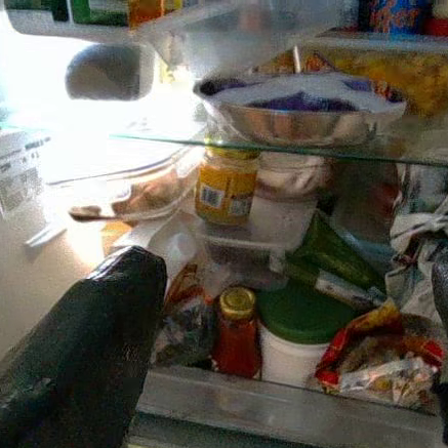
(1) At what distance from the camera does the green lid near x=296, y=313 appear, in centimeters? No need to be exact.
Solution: 42
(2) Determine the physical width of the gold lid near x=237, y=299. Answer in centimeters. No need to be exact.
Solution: 3
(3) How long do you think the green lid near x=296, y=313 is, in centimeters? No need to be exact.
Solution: 9
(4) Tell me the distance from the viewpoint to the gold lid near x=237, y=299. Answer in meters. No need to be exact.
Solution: 0.41
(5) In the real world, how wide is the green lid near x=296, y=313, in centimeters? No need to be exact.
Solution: 6
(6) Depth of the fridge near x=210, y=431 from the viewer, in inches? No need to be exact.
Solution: 19
